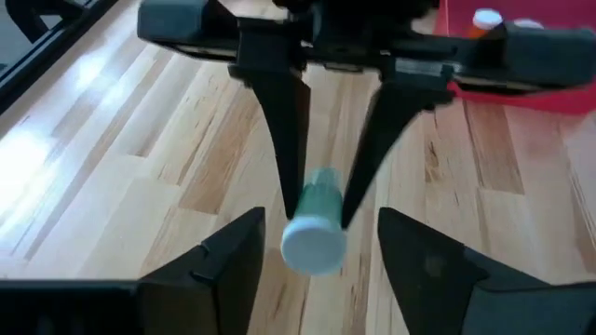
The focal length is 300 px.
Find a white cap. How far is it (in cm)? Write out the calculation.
Position in the image: (487, 17)
Opposite edges: (473, 19), (502, 19)
Span in the image = 502 - 473 = 29 px
Real span ~ 3.1 cm
Distance from the camera = focal length * real span / span in the image = 300 * 3.1 / 29 = 32.1 cm
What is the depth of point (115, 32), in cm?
42.1
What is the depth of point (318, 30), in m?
0.129
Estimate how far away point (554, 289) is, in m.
0.043
